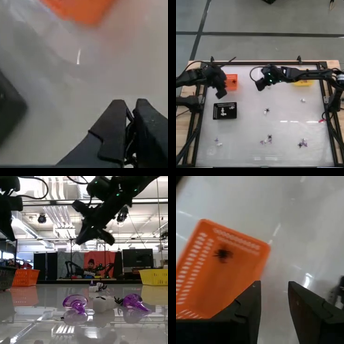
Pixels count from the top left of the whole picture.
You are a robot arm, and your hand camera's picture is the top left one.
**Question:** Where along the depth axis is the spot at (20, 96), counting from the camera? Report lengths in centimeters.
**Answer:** Depth: 33.8 centimeters.

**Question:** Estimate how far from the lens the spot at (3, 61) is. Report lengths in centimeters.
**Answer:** Depth: 38.1 centimeters.

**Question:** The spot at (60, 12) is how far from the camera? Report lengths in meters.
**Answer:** It's about 0.261 meters away.

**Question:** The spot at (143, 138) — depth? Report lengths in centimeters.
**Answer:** It's 8.4 centimeters away.

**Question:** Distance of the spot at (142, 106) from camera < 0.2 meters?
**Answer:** Yes

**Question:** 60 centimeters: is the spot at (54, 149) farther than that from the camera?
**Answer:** No

